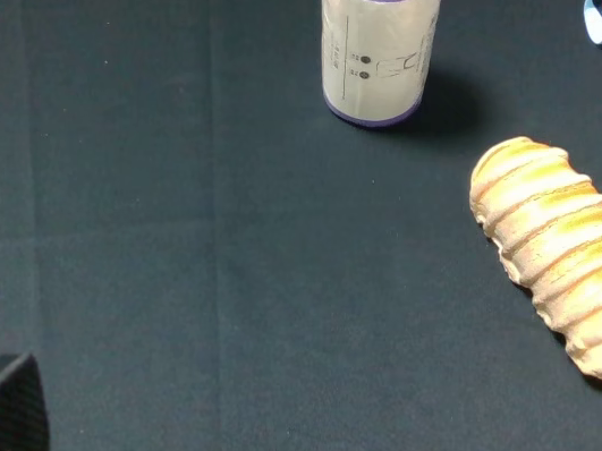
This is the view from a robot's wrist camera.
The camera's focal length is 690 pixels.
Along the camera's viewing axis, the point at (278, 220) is 40.1 cm out.
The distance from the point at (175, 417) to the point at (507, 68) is 30.5 cm.
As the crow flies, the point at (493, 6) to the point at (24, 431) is 46.7 cm.
